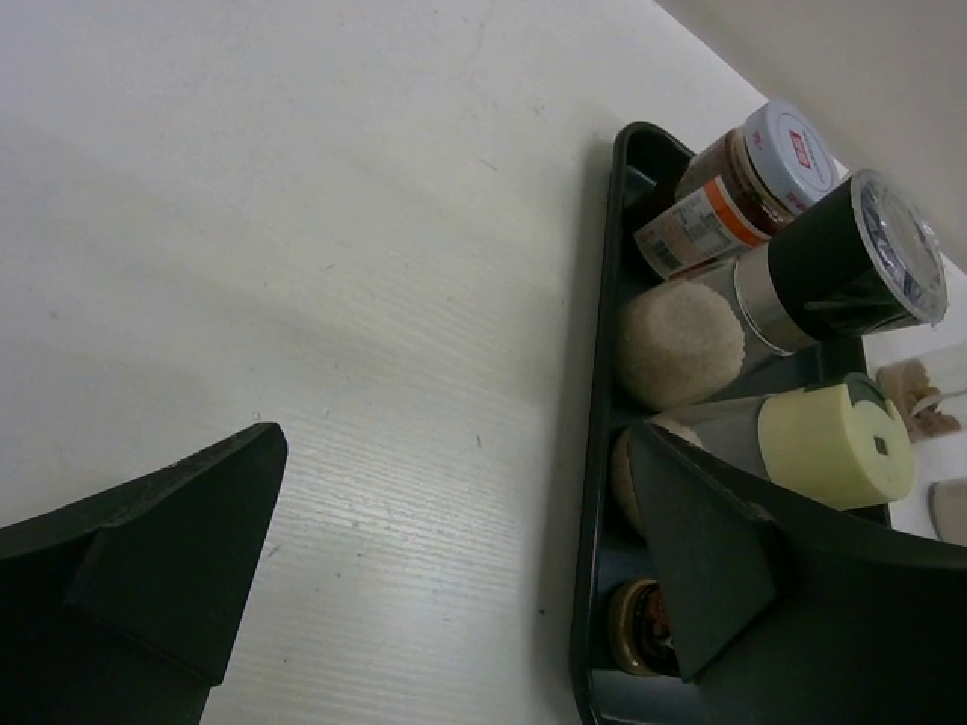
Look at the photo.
The depth at the black tray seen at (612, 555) is 0.26 meters.
Depth-wise, along the approach, the jar seen at (744, 189) lies in front of the fingers by 0.17 meters.
Compared with the jaws, the jar seen at (744, 189) is off to the right.
